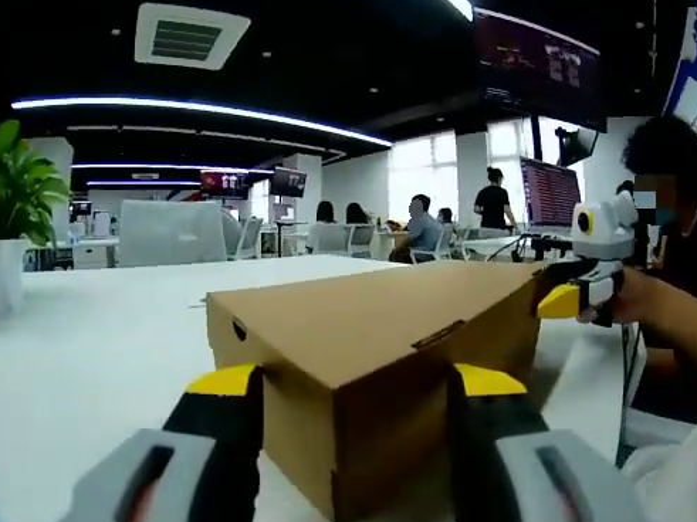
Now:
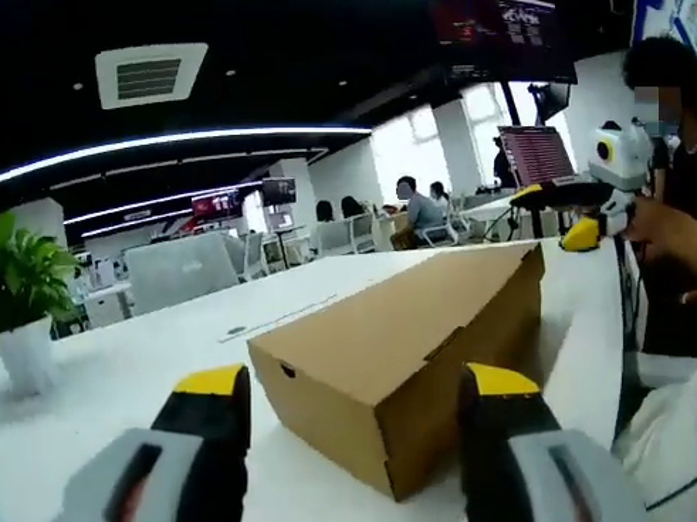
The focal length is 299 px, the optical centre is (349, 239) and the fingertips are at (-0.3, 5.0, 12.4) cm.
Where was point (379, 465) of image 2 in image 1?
[324, 475]
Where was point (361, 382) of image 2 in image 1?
[325, 360]
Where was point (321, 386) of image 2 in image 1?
[273, 354]
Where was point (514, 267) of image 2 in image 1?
[523, 280]
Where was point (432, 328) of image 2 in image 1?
[422, 320]
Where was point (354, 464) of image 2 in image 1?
[292, 466]
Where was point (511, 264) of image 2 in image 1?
[520, 277]
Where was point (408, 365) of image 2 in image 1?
[386, 351]
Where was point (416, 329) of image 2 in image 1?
[403, 317]
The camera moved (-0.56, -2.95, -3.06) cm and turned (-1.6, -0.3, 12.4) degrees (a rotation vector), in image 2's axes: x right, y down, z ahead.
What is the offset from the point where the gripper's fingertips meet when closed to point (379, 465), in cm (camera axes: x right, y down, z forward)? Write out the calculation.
Same point in image 1: (324, 475)
Lens distortion: too large to triangulate
Estimated depth ~ 13.0 cm
Right of the camera ~ 1.7 cm
Down from the camera ~ 12.6 cm
Offset = (right, down, depth) - fingertips = (1.7, 12.6, 13.0) - (-0.3, 5.0, 12.4) = (2.0, 7.6, 0.6) cm
Between the fingers? no
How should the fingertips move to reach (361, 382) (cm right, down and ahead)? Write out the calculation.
Same point in image 1: (325, 360)
Lens distortion: too large to triangulate
Estimated depth ~ 14.1 cm
Right of the camera ~ 0.6 cm
Down from the camera ~ 7.3 cm
Offset = (right, down, depth) - fingertips = (0.6, 7.3, 14.1) - (-0.3, 5.0, 12.4) = (0.9, 2.3, 1.7) cm
Between the fingers? no
